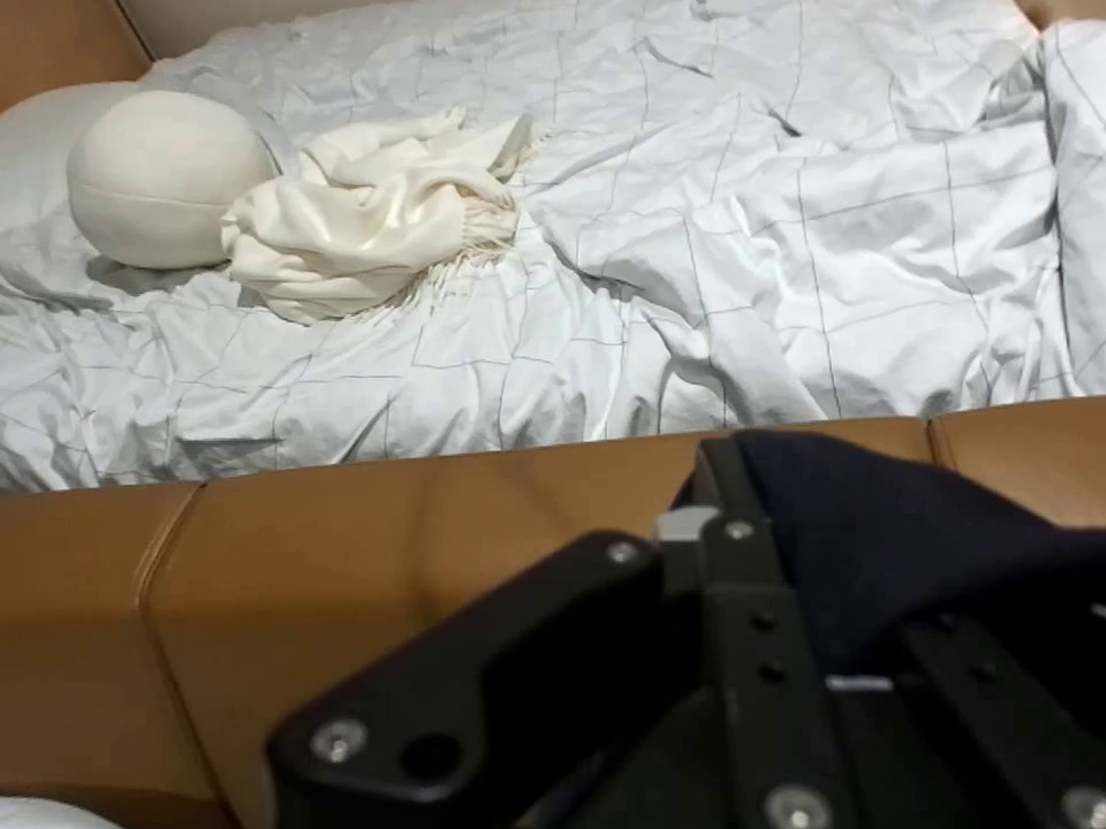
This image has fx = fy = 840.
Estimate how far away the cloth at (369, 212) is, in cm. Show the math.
Physical size ≈ 47.6 cm
Endpoints: (232, 258), (517, 163)
Size in pixels = sqrt((517 - 232)^2 + (258 - 163)^2) = 300 px
Distance from the camera = focal length * physical size / size in pixels = 840 * 47.6 / 300 = 133.3 cm
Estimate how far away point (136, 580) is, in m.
0.682
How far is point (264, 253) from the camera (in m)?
1.306
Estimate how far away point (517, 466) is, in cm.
68.7
